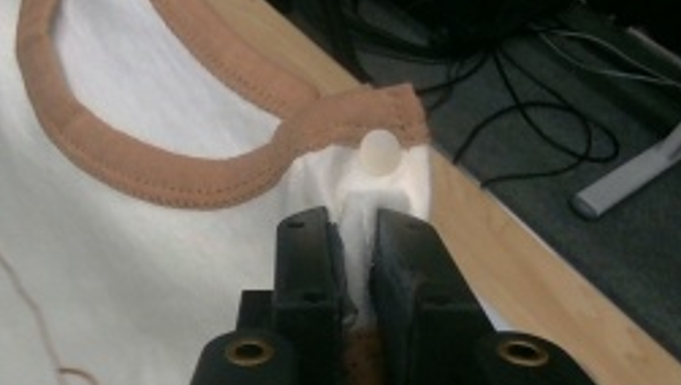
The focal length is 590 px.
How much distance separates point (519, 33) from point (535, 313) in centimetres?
171.1

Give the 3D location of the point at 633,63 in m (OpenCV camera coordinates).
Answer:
(0.927, -0.406, 1.980)

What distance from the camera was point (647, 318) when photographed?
1.29 meters

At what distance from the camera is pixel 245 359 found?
0.226ft

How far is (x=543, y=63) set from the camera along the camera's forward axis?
1.87 metres

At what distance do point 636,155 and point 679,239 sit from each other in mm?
272

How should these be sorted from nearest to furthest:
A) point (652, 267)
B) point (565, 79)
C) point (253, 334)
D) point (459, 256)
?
point (253, 334) < point (459, 256) < point (652, 267) < point (565, 79)

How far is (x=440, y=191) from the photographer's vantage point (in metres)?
0.47

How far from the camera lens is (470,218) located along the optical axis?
0.46m

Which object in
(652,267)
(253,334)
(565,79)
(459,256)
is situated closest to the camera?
(253,334)

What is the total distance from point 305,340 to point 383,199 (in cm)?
3.2

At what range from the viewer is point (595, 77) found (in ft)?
6.18

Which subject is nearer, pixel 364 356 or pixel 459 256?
pixel 364 356

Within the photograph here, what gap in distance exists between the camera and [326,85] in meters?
0.52

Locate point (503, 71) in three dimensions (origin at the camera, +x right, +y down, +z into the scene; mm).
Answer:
(471, -350, 1792)

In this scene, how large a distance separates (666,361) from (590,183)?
1.21m

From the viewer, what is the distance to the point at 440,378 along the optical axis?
0.248ft

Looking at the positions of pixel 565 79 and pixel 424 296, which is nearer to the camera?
pixel 424 296

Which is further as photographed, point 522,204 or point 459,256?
point 522,204

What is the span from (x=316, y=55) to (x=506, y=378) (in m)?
0.51

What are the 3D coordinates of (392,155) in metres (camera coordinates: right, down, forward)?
(0.008, -0.006, 0.099)

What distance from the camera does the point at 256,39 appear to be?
0.54 metres

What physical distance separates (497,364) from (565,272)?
0.40 meters
